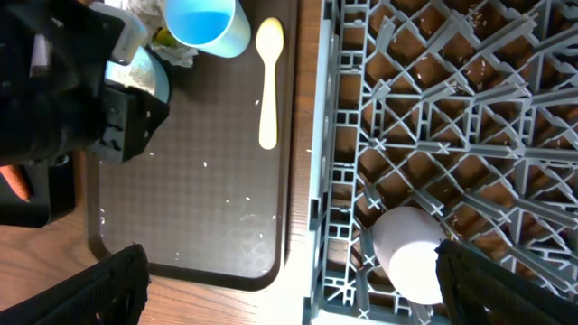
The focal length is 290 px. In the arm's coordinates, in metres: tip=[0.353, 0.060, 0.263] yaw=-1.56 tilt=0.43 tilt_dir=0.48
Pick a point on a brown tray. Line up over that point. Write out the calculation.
Brown tray: pixel (185, 207)
Spot straight below the gripper: (329, 185)
Offset right in the picture ≈ -0.199 m
Offset up in the picture ≈ -0.044 m
Picture right, in the arm's axes = (cos(yaw), sin(yaw)) = (cos(-1.56), sin(-1.56)) = (0.011, -1.000)
Picture up, in the arm's axes = (-sin(yaw), cos(yaw)) = (1.000, 0.011)
Move = offset right · picture right + offset up · picture up = -0.199 · (0.011, -1.000) + (-0.044) · (1.000, 0.011) = (-0.046, 0.199) m
Goal = tip + move = (0.353, 0.060) + (-0.046, 0.199) = (0.307, 0.259) m
Length of the move = √((-0.046)² + 0.199²) = 0.204 m
Lined up already (within 0.02 m)? 0.204 ≥ 0.02, so no
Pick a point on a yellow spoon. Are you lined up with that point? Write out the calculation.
Yellow spoon: pixel (269, 41)
Spot straight below the gripper: (329, 185)
Offset right in the picture ≈ -0.076 m
Offset up in the picture ≈ 0.169 m
Picture right, in the arm's axes = (cos(yaw), sin(yaw)) = (cos(-1.56), sin(-1.56)) = (0.011, -1.000)
Picture up, in the arm's axes = (-sin(yaw), cos(yaw)) = (1.000, 0.011)
Move = offset right · picture right + offset up · picture up = -0.076 · (0.011, -1.000) + 0.169 · (1.000, 0.011) = (0.168, 0.078) m
Goal = tip + move = (0.353, 0.060) + (0.168, 0.078) = (0.521, 0.138) m
Length of the move = √(0.168² + 0.078²) = 0.185 m
Lined up (within 0.02 m)? 0.185 ≥ 0.02, so no
